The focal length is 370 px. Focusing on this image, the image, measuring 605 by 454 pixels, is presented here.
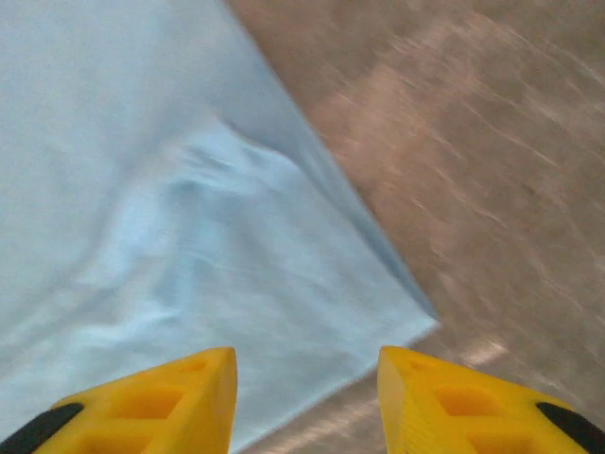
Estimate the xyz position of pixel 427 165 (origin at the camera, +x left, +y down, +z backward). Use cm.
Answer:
(-4.8, -2.3, -14.6)

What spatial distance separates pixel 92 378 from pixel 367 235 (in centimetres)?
13.7

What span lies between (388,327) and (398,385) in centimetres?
7.7

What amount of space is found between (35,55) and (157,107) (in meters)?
0.059

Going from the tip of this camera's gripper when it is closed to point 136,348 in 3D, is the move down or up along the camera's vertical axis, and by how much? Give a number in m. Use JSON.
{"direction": "down", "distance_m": 0.019}

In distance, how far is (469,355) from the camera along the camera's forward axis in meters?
0.149

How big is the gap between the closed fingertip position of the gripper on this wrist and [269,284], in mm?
64

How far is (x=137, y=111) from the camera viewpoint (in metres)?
0.155

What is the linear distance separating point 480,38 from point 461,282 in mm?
95

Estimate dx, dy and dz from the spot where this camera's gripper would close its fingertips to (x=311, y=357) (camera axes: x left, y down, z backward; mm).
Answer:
(-2, 21, -61)

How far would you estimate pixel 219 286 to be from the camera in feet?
0.513

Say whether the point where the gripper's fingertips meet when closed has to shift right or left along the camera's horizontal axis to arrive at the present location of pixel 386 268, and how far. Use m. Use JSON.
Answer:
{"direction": "right", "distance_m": 0.032}

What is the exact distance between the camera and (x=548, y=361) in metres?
0.146

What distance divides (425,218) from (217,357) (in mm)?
99

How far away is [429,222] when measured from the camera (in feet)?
0.483

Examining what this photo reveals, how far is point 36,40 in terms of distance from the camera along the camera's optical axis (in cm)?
15.7

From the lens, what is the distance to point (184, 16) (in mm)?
151

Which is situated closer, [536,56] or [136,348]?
[536,56]

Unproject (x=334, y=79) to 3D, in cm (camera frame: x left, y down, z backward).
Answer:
(-1.1, -5.8, -14.7)

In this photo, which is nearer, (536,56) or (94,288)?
(536,56)

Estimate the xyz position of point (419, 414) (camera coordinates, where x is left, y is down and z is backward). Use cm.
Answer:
(-1.9, 3.2, -6.2)

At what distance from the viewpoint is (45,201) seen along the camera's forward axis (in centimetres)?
16.1

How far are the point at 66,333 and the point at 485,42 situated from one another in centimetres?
21.4

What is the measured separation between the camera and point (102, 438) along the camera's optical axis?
0.058 meters
